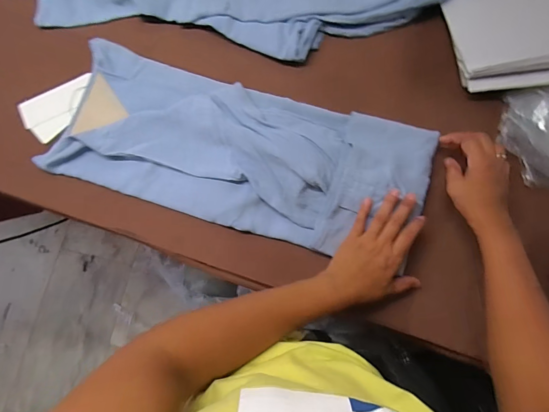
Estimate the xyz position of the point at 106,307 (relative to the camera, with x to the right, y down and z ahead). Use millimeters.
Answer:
(-673, 405, 1310)

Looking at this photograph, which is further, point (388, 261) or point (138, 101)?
point (138, 101)

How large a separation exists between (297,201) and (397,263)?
0.153 meters

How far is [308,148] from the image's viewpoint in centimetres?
44.5

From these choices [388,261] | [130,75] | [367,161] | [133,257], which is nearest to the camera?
[388,261]

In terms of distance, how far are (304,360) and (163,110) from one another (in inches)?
14.96

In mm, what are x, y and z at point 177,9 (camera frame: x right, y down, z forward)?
(-152, -308, 513)

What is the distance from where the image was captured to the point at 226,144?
458mm

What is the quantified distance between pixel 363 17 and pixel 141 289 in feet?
4.089

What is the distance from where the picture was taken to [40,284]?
135.2 cm

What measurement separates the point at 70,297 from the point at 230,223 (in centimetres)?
120.2

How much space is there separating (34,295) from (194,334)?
141.5cm

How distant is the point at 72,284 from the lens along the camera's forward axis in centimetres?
133.4

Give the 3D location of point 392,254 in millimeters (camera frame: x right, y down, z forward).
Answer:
(146, 60, 406)

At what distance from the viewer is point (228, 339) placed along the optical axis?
0.324 m

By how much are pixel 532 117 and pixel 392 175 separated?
22.6 centimetres

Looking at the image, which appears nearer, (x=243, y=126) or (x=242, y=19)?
(x=243, y=126)

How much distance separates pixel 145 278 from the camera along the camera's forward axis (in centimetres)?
134.7

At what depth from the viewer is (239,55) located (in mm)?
509

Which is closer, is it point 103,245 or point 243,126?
point 243,126

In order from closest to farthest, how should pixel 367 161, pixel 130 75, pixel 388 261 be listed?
pixel 388 261 < pixel 367 161 < pixel 130 75

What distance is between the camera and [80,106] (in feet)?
1.660

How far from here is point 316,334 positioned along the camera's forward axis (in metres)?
0.625
